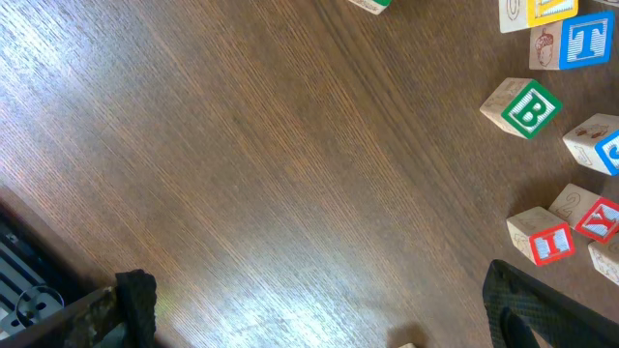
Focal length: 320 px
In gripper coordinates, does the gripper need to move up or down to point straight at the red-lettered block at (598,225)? Down
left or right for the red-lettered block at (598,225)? Right
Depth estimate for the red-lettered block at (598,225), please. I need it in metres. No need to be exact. About 0.24 meters
